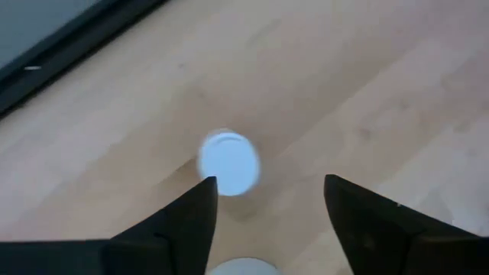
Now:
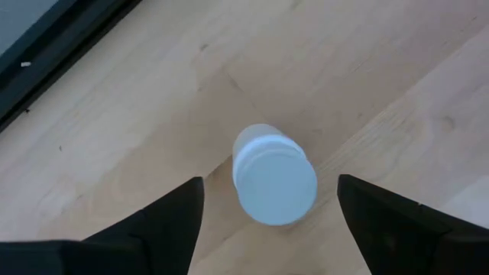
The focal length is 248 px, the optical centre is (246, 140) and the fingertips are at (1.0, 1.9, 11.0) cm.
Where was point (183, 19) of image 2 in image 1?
[167, 42]
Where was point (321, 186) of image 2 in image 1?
[267, 180]
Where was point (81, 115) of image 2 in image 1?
[73, 113]
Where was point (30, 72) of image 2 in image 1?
[34, 75]
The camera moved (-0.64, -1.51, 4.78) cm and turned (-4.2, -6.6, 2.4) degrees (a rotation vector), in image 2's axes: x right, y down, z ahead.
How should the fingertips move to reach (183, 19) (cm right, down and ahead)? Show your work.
Same point in image 1: (167, 42)
Lens distortion: small
Corrected for the turn = (167, 42) rotated by (4.2, 6.6, -2.4) degrees = (191, 27)
Shift in x = 191 - 183 = 8 px, too small to triangulate
Estimated depth ≈ 16.4 cm
Right of the camera = (x - centre x) × depth / focal length = (183 - 246) × 16.4 / 248 = -4.2 cm
Down from the camera = (y - centre y) × depth / focal length = (19 - 140) × 16.4 / 248 = -8.0 cm
From the fingertips = (right, down, depth) - fingertips = (-4.2, -8.0, 16.4) - (1.0, 1.9, 11.0) = (-5.2, -9.9, 5.4) cm
Between the fingers? no
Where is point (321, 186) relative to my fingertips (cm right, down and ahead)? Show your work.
Same point in image 1: (267, 180)
Lens distortion: small
Corrected for the turn = (267, 180) rotated by (4.2, 6.6, -2.4) degrees = (297, 161)
Shift in y = 161 - 186 = -25 px
Pixels from centre = 161 - 140 = 21 px
Depth = (focal length × move down - pixels from centre × move ahead) / shift = (248 × (-1.51) - 21 × 4.78) / (-25) = (-374.48 - 100.38) / (-25) = -474.86 / (-25) = 19.0 cm
Right of the camera = (x - centre x) × depth / focal length = (321 - 246) × 19.0 / 248 = 5.7 cm
Down from the camera = (y - centre y) × depth / focal length = (186 - 140) × 19.0 / 248 = 3.5 cm
From the fingertips = (right, down, depth) - fingertips = (5.7, 3.5, 19.0) - (1.0, 1.9, 11.0) = (4.7, 1.6, 8.0) cm
Between the fingers? no
